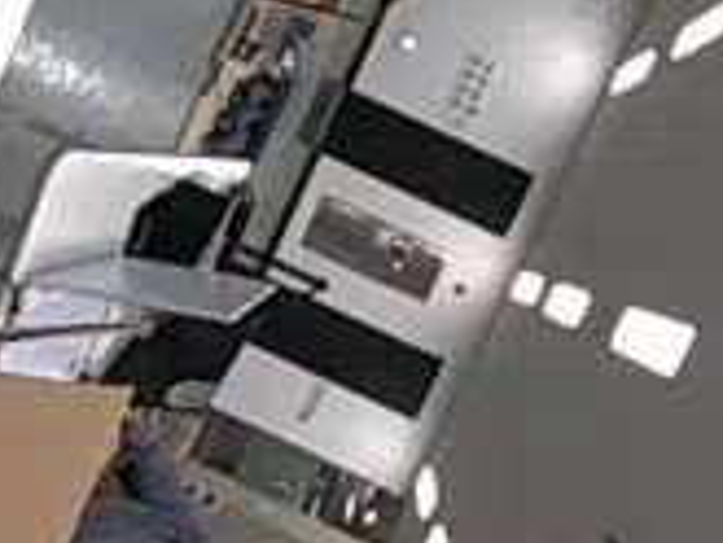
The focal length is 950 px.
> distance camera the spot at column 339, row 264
9.81 metres.
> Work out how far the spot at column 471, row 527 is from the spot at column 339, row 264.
3.56 metres.
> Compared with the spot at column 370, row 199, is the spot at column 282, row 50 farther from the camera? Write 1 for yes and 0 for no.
0
